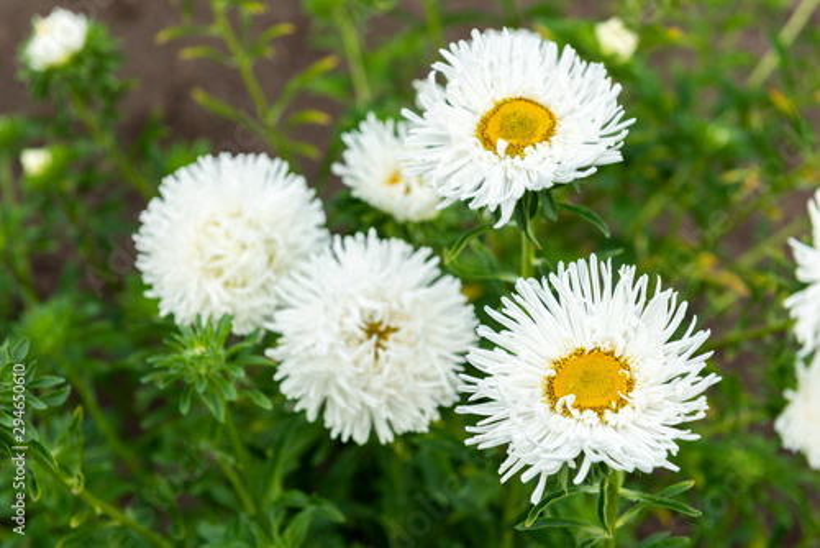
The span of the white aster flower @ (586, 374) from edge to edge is 7 cm.
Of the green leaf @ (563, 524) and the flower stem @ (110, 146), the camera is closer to the green leaf.
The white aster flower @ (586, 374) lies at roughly 35 cm from the camera.
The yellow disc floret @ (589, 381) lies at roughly 34 cm from the camera.
